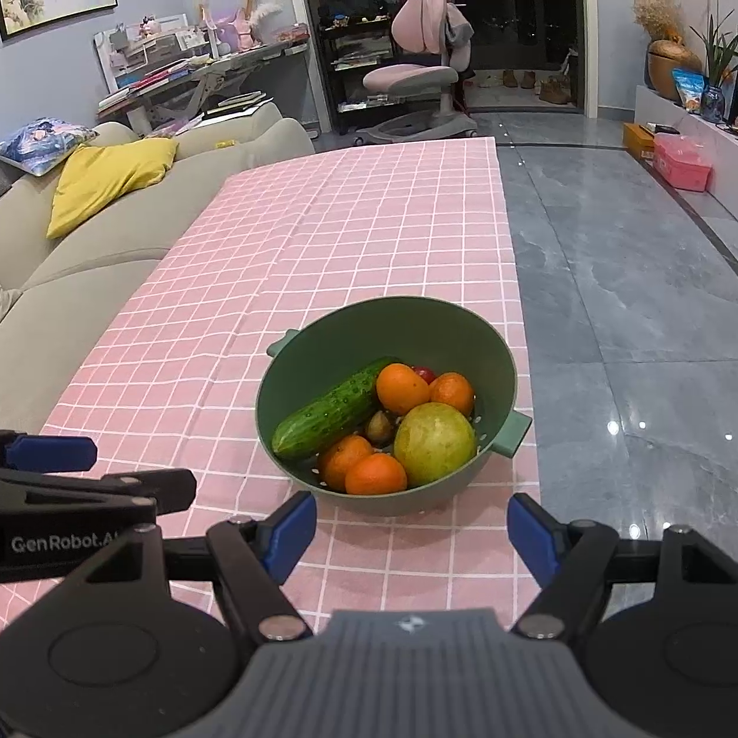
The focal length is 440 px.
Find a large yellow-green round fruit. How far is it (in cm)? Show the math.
Location: (434, 444)
Opposite edges: (396, 458), (468, 421)
Span in the image = √((468 − 396)² + (458 − 421)²) = 81 px
Actual span ≈ 5.7 cm
Distance from the camera = focal length × actual span / span in the image = 440 × 5.7 / 81 = 31.0 cm
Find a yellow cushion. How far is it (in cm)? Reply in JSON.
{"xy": [97, 176], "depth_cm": 100.0}
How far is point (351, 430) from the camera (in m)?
0.344
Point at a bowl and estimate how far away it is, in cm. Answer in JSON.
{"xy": [440, 336], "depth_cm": 38.3}
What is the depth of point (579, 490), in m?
0.742
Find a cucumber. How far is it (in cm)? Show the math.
Location: (332, 415)
Opposite edges: (326, 392), (351, 431)
Span in the image = √((351 − 326)² + (431 − 392)²) = 46 px
Actual span ≈ 3.5 cm
Distance from the camera = focal length × actual span / span in the image = 440 × 3.5 / 46 = 33.5 cm
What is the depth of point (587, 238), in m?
1.261
